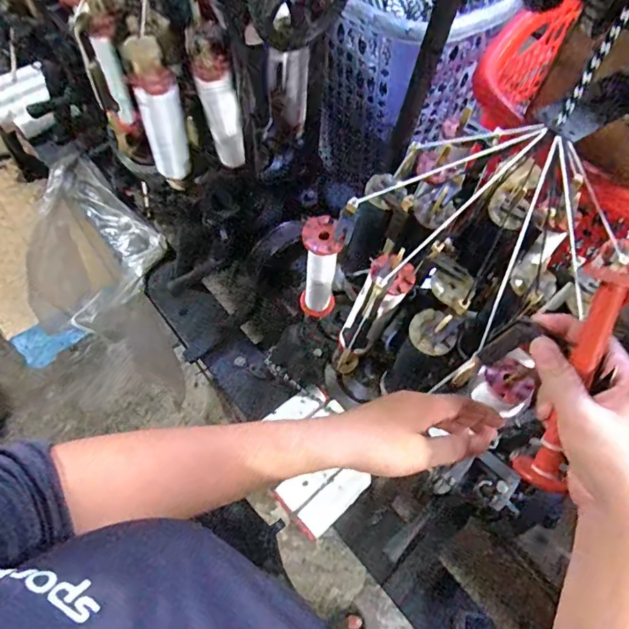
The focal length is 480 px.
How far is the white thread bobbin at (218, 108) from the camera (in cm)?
62.5
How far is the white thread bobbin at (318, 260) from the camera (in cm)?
52.2
